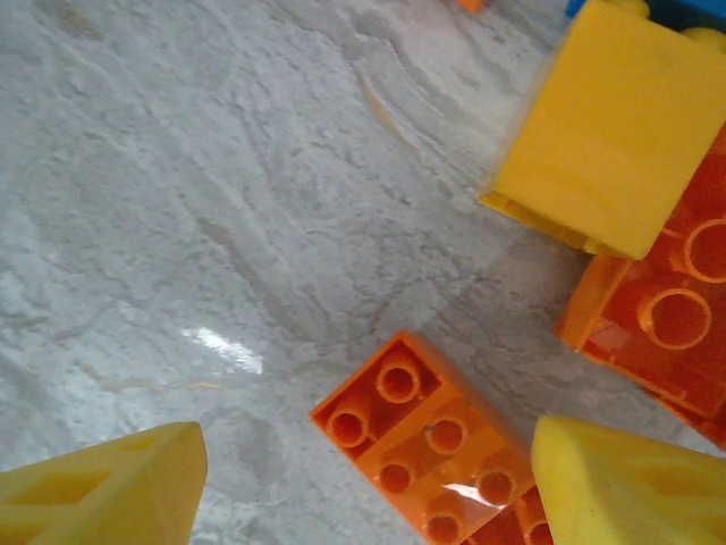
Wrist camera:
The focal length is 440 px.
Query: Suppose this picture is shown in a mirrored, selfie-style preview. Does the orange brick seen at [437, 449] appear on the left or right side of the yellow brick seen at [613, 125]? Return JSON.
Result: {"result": "right"}
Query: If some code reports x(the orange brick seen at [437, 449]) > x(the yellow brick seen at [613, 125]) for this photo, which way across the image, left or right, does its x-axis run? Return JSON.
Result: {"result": "left"}
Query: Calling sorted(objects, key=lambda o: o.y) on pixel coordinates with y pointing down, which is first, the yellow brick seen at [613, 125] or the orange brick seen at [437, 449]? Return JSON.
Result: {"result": "the yellow brick"}
